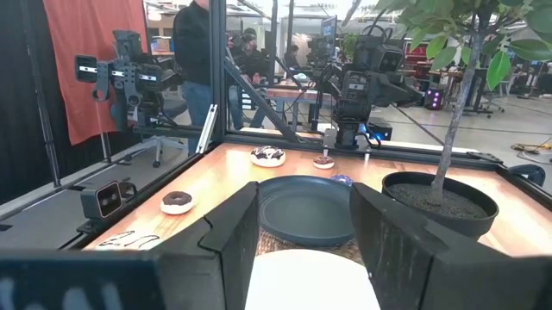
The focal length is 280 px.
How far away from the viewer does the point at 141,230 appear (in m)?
0.406

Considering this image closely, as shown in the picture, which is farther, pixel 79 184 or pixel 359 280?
pixel 79 184

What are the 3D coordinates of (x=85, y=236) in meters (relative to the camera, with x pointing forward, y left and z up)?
(0.378, 0.257, -0.112)

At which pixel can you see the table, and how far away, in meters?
(233,179), 0.581 meters

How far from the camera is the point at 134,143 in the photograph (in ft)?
9.743

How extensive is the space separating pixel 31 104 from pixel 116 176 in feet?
2.588

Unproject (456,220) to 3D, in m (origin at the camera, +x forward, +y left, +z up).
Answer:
(0.281, -0.182, -0.067)

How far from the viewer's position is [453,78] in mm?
4658

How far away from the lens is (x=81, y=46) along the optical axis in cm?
209.2

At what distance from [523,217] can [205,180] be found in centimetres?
58.3

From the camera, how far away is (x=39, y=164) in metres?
2.005

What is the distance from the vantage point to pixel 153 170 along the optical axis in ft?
8.394

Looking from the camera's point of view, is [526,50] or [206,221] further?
[526,50]

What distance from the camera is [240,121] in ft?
2.891

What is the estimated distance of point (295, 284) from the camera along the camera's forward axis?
1.007 feet

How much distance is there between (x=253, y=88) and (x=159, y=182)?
0.366 meters

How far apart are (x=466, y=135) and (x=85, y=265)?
456.8cm

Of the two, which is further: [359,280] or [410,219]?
[359,280]
